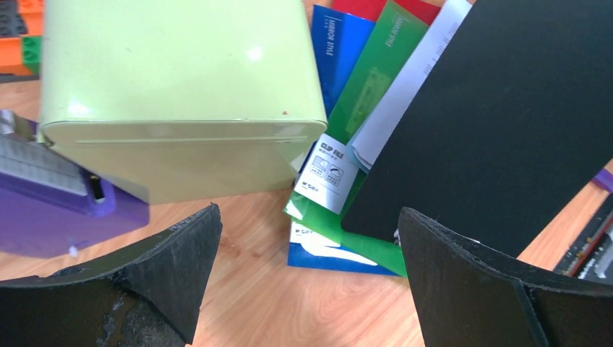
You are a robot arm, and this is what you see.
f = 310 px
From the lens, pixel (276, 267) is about 33 cm away.
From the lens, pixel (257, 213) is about 35 cm away.
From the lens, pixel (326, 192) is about 31 cm away.
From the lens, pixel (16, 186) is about 19 cm away.
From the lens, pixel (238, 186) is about 31 cm away.
